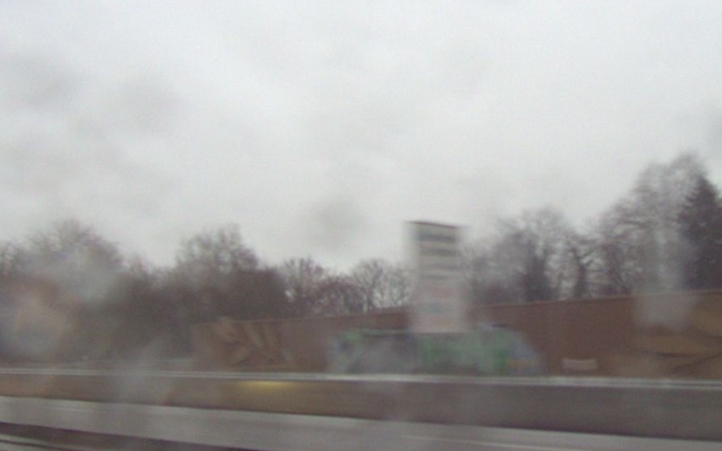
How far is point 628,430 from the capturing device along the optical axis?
2960 millimetres

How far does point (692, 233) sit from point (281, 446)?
5652cm

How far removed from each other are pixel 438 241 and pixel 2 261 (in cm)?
6169

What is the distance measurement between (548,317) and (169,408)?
2859cm

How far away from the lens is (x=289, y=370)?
4416 cm

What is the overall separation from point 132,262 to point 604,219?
46408 mm

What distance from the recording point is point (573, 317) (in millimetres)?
31227

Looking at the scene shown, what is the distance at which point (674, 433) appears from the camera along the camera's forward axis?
2.85 meters

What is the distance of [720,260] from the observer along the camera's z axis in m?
60.5

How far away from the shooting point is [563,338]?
3164 centimetres

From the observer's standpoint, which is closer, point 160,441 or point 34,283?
point 160,441

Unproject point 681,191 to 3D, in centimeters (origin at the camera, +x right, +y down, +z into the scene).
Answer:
(2491, -261, 6628)

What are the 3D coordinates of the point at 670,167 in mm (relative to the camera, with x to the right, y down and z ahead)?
(24255, -4440, 67023)

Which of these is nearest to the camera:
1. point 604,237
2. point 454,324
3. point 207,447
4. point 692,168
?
point 207,447

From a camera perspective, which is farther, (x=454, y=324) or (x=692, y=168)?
(x=692, y=168)

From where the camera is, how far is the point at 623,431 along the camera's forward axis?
9.65 feet

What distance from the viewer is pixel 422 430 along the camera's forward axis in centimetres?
2423

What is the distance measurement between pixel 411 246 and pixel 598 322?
9394 millimetres

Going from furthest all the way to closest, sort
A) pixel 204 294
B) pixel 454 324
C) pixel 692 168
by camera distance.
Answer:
pixel 204 294
pixel 692 168
pixel 454 324

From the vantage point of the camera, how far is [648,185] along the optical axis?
6782 centimetres

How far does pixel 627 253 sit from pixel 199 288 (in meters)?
38.3

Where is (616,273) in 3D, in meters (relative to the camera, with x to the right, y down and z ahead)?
(14.73, 2.62, 49.08)
